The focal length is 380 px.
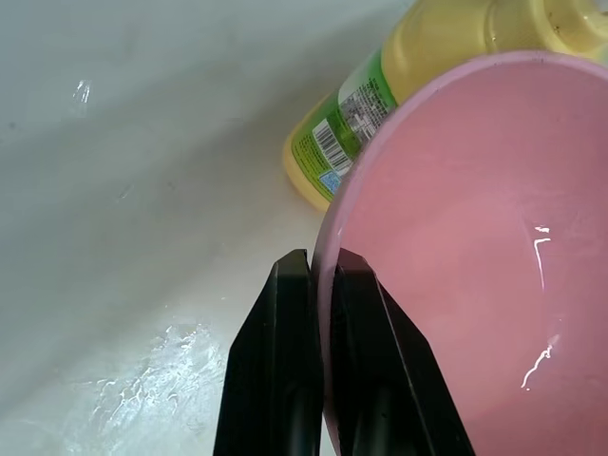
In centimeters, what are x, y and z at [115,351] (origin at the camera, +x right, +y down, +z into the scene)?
(-9.2, 6.2, 18.6)

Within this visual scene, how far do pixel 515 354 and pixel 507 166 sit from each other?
7.4 cm

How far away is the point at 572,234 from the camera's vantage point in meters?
0.145

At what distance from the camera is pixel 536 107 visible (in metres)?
0.110

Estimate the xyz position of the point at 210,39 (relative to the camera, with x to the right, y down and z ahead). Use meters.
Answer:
(-0.056, -0.120, 0.237)

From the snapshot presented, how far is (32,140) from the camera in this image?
0.189 metres

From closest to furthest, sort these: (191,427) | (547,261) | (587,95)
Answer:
(587,95) → (547,261) → (191,427)

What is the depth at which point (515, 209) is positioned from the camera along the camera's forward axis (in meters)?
0.140

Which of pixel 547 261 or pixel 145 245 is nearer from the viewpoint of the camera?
pixel 547 261

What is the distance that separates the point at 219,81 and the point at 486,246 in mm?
185

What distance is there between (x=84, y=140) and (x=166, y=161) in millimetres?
44

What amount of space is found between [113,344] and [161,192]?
85mm

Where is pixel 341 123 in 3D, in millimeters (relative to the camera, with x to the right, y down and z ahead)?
(20, -49, 175)

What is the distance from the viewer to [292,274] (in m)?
0.073

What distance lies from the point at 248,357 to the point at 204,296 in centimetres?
15.5

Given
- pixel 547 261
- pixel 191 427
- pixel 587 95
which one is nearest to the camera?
pixel 587 95

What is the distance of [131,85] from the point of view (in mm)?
213

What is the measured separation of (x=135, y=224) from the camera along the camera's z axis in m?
0.207

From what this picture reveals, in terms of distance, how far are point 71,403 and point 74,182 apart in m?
0.109

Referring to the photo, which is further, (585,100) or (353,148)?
(353,148)

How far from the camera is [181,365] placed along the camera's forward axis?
197mm

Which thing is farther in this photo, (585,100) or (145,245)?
(145,245)

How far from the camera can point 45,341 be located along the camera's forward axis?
0.574 feet
